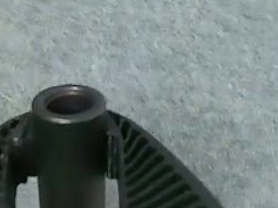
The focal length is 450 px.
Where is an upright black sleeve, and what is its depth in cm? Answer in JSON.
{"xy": [70, 160], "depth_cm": 12.0}
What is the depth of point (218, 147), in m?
0.307
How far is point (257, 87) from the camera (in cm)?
34.5
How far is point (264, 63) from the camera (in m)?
0.359
